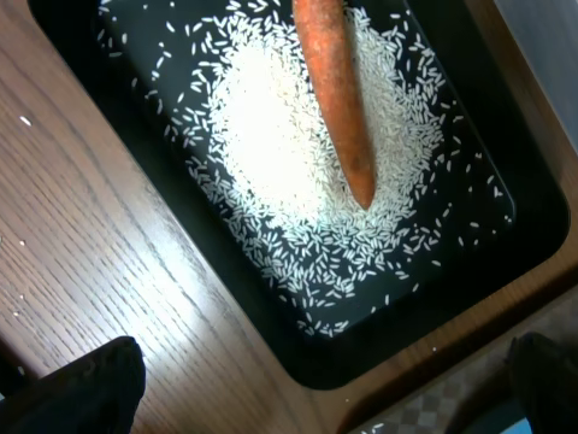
Query: How far are the fingers' ends from the black tray near (325, 362)? Round it. Reply in plain English.
Result: I estimate 17 centimeters.
Query: How much farther forward along the tool axis is the carrot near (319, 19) than the fingertips? Round it. Reply in plain English.
Result: Still 16 centimeters.
Query: Based on the hand-eye camera, up or down to aim at the carrot? Reply in plain English.
Result: The answer is up.
